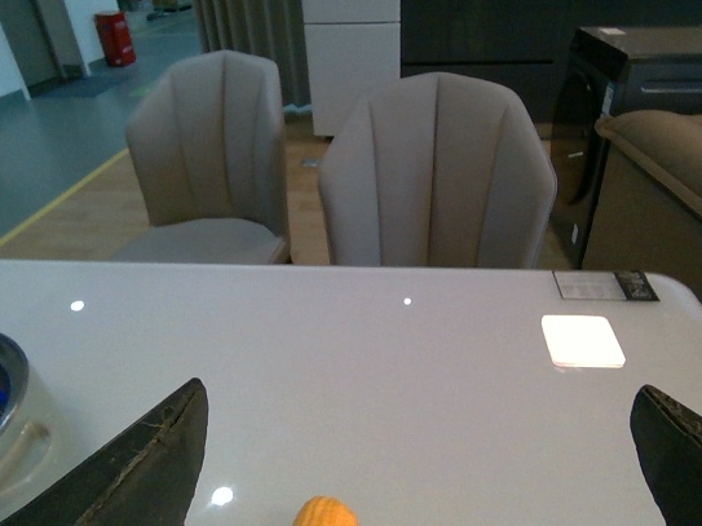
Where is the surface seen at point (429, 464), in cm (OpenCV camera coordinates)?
(7.7, 19.6, 48.8)

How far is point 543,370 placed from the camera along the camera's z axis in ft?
1.971

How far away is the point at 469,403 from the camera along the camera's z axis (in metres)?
0.560

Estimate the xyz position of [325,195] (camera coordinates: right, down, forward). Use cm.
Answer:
(-4.9, -13.0, 101.7)

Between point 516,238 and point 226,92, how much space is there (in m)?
0.810

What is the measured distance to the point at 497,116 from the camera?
1006 millimetres

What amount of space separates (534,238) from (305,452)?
68.7 centimetres

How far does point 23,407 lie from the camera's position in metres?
0.397

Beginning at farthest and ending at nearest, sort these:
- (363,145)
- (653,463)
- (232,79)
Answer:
(232,79)
(363,145)
(653,463)

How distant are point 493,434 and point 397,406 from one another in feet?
0.349

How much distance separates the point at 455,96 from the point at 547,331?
0.552m

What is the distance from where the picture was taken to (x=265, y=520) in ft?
1.415

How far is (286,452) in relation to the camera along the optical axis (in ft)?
1.666

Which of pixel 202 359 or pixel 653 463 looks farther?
pixel 202 359

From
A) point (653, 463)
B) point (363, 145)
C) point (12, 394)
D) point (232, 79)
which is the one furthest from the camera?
point (232, 79)

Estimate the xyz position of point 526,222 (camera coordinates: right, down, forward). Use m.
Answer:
(0.347, -0.079, 1.003)

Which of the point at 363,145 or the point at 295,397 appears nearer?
the point at 295,397

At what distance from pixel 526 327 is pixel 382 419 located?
25.1 cm

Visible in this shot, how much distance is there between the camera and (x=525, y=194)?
3.259 ft

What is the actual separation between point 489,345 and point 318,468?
0.907 ft

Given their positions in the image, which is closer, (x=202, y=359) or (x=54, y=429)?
(x=54, y=429)

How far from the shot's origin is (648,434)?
0.297ft

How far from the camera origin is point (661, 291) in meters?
0.729
